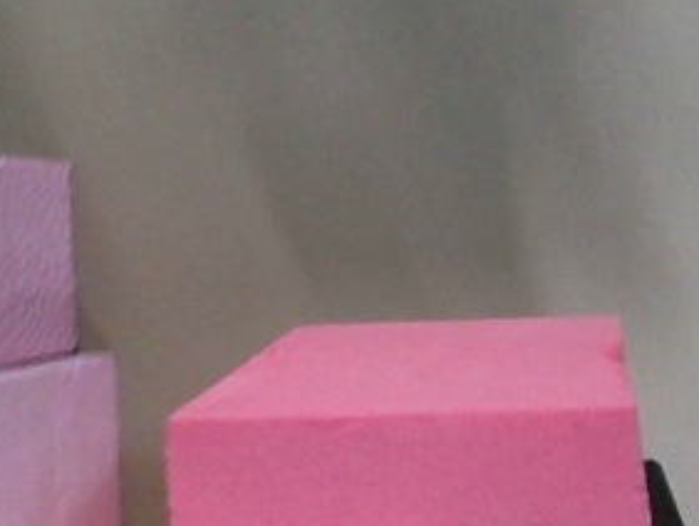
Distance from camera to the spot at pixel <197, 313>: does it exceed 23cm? yes
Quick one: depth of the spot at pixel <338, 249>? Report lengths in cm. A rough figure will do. 29cm
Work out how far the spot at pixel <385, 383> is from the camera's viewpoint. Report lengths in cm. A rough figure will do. 13cm
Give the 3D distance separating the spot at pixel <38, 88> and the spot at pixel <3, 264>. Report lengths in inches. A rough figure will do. 3in
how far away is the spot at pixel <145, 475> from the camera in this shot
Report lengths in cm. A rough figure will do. 31cm
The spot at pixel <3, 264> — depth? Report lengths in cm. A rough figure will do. 29cm
